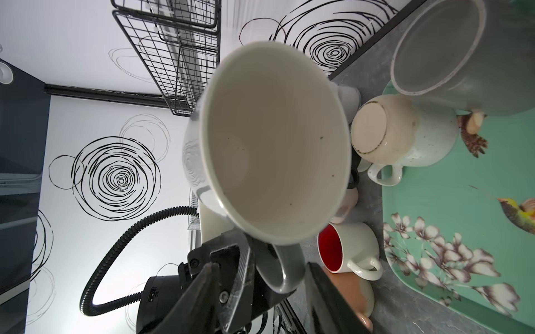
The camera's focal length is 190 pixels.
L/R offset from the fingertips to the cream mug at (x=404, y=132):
right by 6.7 inches
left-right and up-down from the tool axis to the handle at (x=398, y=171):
right by 8.5 inches, down by 1.9 inches
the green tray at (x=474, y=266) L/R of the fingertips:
right
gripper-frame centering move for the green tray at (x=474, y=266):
right by 9.6 inches, down by 4.0 inches
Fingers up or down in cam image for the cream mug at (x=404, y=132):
up
